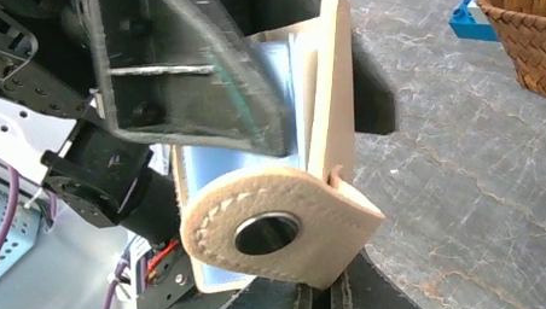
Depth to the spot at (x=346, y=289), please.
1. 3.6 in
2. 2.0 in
1
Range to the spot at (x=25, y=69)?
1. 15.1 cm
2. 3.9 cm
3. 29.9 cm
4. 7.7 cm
3
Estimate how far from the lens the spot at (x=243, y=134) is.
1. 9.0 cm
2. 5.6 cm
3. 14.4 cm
3
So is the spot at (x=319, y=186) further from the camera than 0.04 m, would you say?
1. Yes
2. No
1
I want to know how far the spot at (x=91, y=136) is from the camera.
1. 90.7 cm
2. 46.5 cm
2
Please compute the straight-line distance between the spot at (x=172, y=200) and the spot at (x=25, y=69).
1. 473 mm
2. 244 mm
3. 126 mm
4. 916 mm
2
